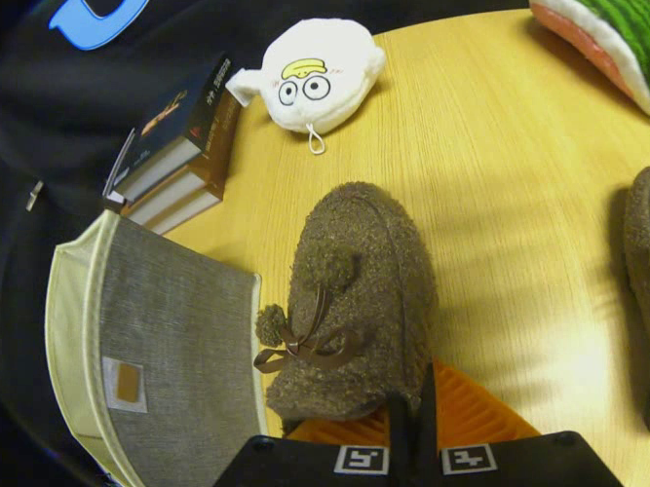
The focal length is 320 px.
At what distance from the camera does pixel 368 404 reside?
97mm

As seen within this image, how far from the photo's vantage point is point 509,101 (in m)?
0.266

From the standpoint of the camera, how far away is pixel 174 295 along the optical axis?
0.219 metres

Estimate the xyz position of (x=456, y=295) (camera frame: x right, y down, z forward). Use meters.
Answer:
(0.095, 0.045, 0.217)

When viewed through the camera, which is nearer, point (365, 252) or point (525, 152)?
point (365, 252)

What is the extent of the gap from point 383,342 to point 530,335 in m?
0.132

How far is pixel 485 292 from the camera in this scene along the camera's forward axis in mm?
206

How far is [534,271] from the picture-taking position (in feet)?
0.628

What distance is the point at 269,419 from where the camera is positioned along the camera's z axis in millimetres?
256

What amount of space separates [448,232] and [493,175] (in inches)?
2.85

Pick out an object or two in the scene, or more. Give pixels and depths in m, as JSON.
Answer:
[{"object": "watermelon-slice plush", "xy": [622, 42], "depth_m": 0.130}, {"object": "storage box", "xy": [173, 358], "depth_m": 0.198}, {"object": "white plush toy", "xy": [314, 77], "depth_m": 0.300}, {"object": "wooden table", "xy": [524, 164], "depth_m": 0.229}]

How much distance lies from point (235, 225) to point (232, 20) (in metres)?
0.499

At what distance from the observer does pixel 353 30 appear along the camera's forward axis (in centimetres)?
31.6

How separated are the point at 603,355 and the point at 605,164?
0.186 m

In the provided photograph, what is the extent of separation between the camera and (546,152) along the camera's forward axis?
0.222 meters

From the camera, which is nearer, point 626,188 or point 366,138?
point 626,188

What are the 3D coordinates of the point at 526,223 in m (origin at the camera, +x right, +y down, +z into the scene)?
(0.152, -0.017, 0.209)

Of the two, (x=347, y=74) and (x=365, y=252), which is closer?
(x=365, y=252)
